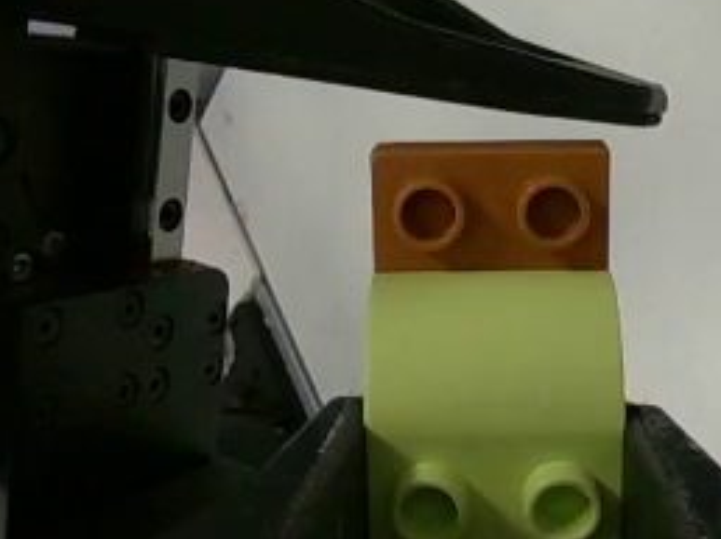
- How long is the orange-brown lego please?
A) 0.01 metres
B) 0.03 metres
- B
- check: width of the orange-brown lego < 0.038 metres?
A) No
B) Yes
- B
